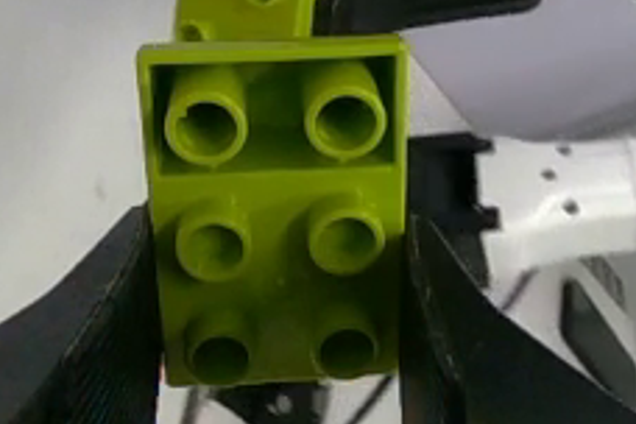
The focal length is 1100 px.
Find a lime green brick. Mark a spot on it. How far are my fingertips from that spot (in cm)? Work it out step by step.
Where the fingertips would meet: at (284, 231), depth ≈ 14.9 cm
Lime green brick: at (271, 138), depth ≈ 13.2 cm
Ahead = object depth - fingertip depth = 13.2 - 14.9 = -1.7 cm
Right of the fingertips ≈ -0.1 cm
Down from the fingertips ≈ -1.3 cm
Straight-line distance = sqrt(ahead^2 + right^2 + down^2) = sqrt((-1.7)^2 + (-0.1)^2 + (-1.3)^2) = 2.1 cm
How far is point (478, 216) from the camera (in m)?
0.56
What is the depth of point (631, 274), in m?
1.28
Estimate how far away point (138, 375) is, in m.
0.12
